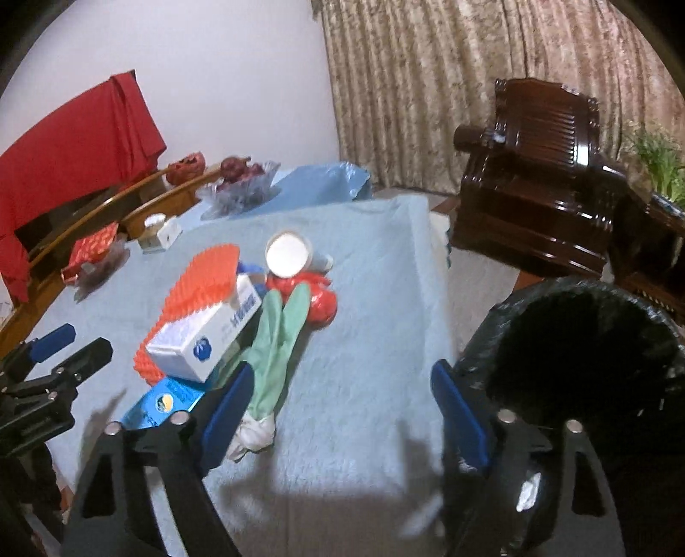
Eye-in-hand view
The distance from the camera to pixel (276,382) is 18.5 cm.
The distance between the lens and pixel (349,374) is 21.3 cm.
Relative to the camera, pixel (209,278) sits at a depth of 20.3 cm.
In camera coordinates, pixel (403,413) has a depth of 17.1 cm.
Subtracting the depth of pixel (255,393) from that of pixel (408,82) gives 138.8 cm.
